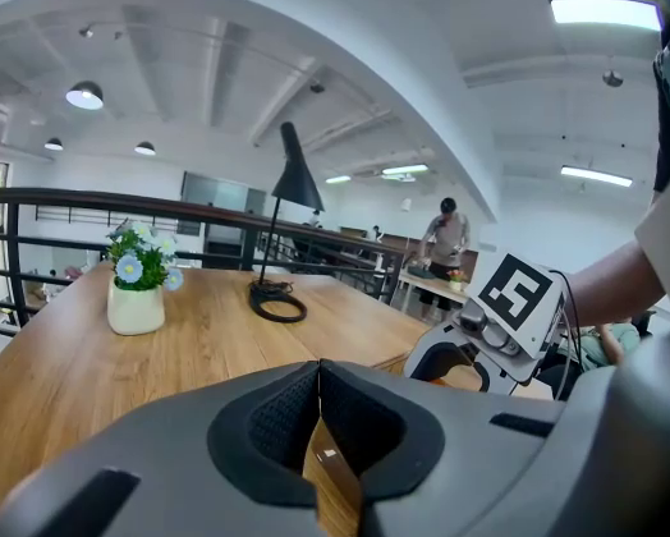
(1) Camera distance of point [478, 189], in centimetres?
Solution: Approx. 238.7 cm
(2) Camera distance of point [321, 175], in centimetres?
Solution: Approx. 578.1 cm
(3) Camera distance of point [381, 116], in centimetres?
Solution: Approx. 290.9 cm
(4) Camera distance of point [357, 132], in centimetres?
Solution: Approx. 371.0 cm
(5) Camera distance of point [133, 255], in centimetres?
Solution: Approx. 19.5 cm
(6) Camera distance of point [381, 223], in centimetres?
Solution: Approx. 560.7 cm
